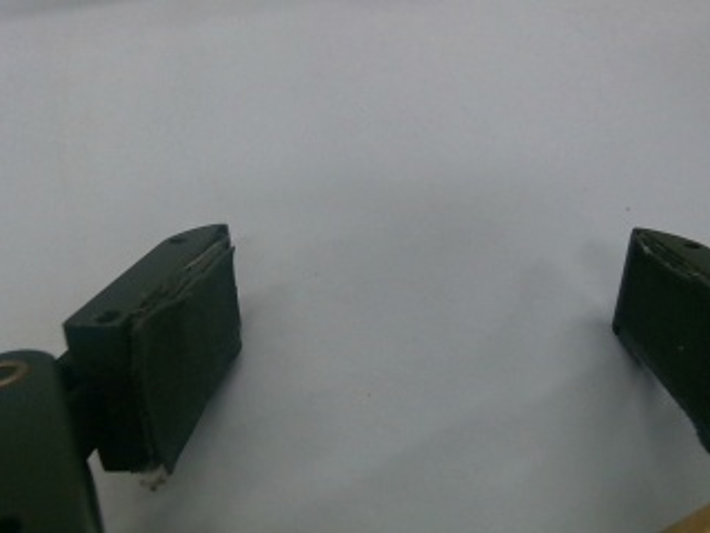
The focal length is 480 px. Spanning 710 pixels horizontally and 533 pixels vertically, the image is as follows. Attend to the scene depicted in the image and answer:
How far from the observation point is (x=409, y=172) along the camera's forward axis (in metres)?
0.133

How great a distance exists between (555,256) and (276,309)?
6.9 cm

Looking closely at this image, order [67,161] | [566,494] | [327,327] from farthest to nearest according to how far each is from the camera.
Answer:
[67,161]
[327,327]
[566,494]

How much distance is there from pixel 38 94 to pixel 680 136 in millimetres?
197

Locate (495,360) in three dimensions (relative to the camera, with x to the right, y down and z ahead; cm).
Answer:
(3.1, 2.0, 10.2)

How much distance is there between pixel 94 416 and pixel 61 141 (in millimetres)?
110

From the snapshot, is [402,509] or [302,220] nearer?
[402,509]

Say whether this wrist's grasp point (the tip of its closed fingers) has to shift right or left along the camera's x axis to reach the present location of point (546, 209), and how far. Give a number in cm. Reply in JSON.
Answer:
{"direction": "right", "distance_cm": 3.1}

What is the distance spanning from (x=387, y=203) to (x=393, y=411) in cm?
5.5

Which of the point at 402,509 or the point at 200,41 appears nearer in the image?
the point at 402,509

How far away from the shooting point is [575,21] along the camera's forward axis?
170 mm

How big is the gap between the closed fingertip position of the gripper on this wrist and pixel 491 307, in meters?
0.014

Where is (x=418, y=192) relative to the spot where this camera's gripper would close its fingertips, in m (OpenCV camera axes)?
(-0.003, -0.022, 0.019)

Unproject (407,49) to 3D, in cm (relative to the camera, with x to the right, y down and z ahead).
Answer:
(1.8, -7.4, 16.3)

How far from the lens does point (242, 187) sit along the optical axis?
13.2 cm

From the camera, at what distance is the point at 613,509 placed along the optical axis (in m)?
0.085

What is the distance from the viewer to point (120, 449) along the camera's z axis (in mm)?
66

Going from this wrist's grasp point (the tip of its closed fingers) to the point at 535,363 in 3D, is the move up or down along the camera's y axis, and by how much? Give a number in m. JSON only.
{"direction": "down", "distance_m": 0.019}

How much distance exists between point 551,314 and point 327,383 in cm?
5.3

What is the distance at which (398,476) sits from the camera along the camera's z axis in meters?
0.091

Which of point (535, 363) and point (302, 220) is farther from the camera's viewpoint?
point (302, 220)

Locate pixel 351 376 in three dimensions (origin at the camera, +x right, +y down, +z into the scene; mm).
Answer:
(0, 23, 102)

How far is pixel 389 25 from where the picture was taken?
17.2 centimetres

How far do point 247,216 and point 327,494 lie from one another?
0.070 meters

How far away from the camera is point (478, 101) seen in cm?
14.8

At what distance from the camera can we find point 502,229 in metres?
0.121

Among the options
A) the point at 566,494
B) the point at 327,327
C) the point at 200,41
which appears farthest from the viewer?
the point at 200,41
